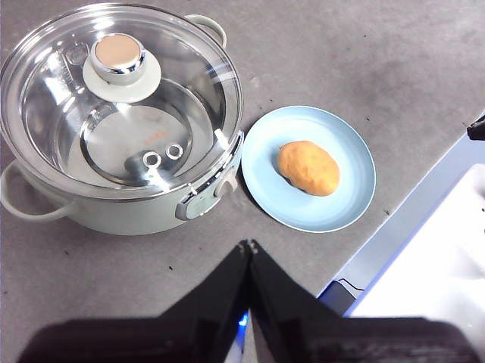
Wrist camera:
Is the light-blue plate's width under 30 cm?
yes
Give me the depth of the sage-green steamer. Answer in centimetres. Digits only.
34.1
Can I get the width of the orange-brown potato (centimetres)? Digits only.
6.5
Range to the light-blue plate (centimetres)? Digits only.
49.1
Tell me the actual length of the orange-brown potato. Answer in centimetres. Digits only.
9.3
